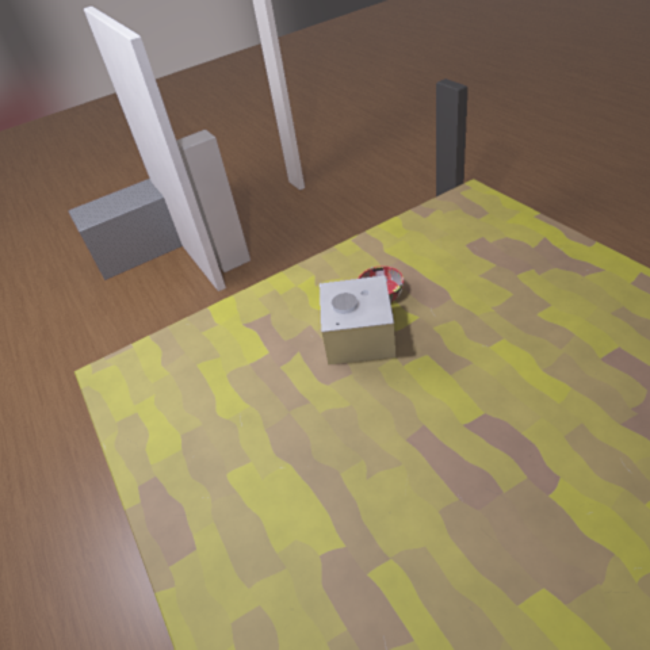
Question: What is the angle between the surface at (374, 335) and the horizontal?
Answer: 90°

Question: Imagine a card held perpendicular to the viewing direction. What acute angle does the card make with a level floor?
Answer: 47°

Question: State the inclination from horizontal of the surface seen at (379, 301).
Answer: 0°

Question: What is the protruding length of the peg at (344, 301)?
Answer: 0.8 centimeters

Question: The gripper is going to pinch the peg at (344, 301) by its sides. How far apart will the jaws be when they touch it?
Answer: 4.3 centimeters

